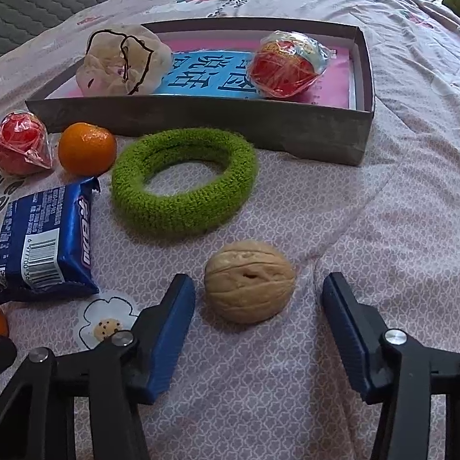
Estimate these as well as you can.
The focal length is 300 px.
With col = 1 - int(2 * x / width), which index would the mandarin seen at [87, 148] get, column 1 or column 0?
A) column 0
B) column 1
B
When the snack packet seen at [45, 240] is spotted before the walnut during a straight side-to-side glance across the photo, toward which side, right or left, is the glance moving?
A) right
B) left
A
If this picture were rotated 90 degrees counterclockwise, which of the mandarin seen at [87, 148] or the wrapped ball would be further left?
A) the wrapped ball
B) the mandarin
A
Reading the image from its top edge downward, does the walnut come after the mandarin seen at [87, 148]?
A) yes
B) no
A
Does moving the mandarin seen at [87, 148] a short way to the right in the image take it farther from the wrapped ball?
A) no
B) yes
A
If the picture were mirrored top-to-bottom, would the walnut then sit nearer the top edge than the wrapped ball?
A) yes
B) no
A
